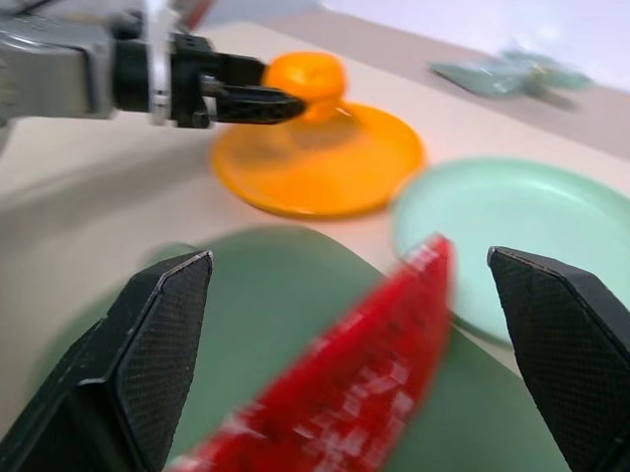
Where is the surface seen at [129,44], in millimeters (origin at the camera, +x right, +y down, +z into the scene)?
(-126, -130, 265)

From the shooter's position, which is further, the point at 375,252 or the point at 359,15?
the point at 359,15

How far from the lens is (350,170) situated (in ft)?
1.201

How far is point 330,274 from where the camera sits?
272 millimetres

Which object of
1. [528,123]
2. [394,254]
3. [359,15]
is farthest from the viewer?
[359,15]

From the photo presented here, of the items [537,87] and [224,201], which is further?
[537,87]

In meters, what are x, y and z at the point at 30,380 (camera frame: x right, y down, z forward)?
(-0.157, 0.080, 0.214)

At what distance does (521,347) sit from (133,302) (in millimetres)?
81

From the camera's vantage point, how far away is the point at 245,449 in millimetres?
118

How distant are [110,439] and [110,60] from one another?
0.267 meters

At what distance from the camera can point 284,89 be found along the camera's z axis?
0.335 m

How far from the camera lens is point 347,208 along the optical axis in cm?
31.4

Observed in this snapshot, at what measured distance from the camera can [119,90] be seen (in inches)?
10.54

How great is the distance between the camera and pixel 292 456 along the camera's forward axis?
13.6 centimetres

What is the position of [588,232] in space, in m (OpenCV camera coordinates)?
(0.206, -0.003, 0.299)

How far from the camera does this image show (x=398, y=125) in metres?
0.405

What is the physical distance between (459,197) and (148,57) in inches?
10.19

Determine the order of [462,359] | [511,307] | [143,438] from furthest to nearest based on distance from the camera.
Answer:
[462,359] → [511,307] → [143,438]

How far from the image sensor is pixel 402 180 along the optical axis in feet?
1.138

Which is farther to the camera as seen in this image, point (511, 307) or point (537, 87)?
point (537, 87)

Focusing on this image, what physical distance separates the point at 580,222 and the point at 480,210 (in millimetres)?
75

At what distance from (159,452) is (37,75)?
262mm

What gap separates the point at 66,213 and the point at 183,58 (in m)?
0.164
